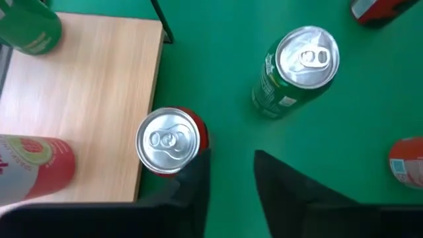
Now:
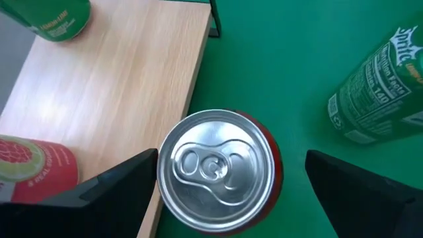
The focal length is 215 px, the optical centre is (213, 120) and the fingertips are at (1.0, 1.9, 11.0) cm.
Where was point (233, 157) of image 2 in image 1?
[178, 134]
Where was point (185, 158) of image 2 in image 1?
[152, 137]
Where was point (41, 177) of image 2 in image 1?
[52, 161]
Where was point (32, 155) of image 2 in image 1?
[43, 147]
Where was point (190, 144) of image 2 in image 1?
[154, 129]
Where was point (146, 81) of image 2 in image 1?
[118, 86]
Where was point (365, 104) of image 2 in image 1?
[263, 94]
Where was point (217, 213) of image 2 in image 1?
[171, 164]
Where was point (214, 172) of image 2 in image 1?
[168, 142]
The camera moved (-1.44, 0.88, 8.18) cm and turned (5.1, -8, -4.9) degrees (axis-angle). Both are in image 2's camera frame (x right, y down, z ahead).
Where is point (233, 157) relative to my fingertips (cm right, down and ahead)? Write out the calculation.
In image 1: (178, 134)
Lens distortion: small
With the camera's turn undone = (178, 134) rotated by (-5.1, 8, 4.9) degrees = (206, 151)
Disparity in x = 206 − 233 = -27 px
Pixels from centre = 206 − 213 = -7 px
Depth = (focal length × move right − pixels from centre × move ahead) / disparity = (215 × (-1.44) − (-7) × 8.18) / (-27) = (-309.6 − (-57.26)) / (-27) = -252.34 / (-27) = 9.3 cm
Right of the camera = (x − centre x) × depth / focal length = (233 − 213) × 9.3 / 215 = 0.9 cm
Down from the camera = (y − centre y) × depth / focal length = (157 − 120) × 9.3 / 215 = 1.6 cm
From the fingertips = (right, down, depth) − fingertips = (0.9, 1.6, 9.3) − (1.0, 1.9, 11.0) = (-0.1, -0.3, -1.7) cm
Would the fingertips close on that exact spot? yes
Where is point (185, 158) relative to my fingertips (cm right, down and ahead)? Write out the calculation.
In image 1: (152, 137)
Lens distortion: small
With the camera's turn undone = (152, 137) rotated by (-5.1, 8, 4.9) degrees = (181, 152)
Disparity in y = 152 − 158 = -6 px, too small to triangulate
Depth ≈ 10.0 cm
Right of the camera = (x − centre x) × depth / focal length = (185 − 213) × 10.0 / 215 = -1.3 cm
Down from the camera = (y − centre y) × depth / focal length = (158 − 120) × 10.0 / 215 = 1.8 cm
From the fingertips = (right, down, depth) − fingertips = (-1.3, 1.8, 10.0) − (1.0, 1.9, 11.0) = (-2.3, -0.1, -1.0) cm
Would the fingertips close on that exact spot? maybe
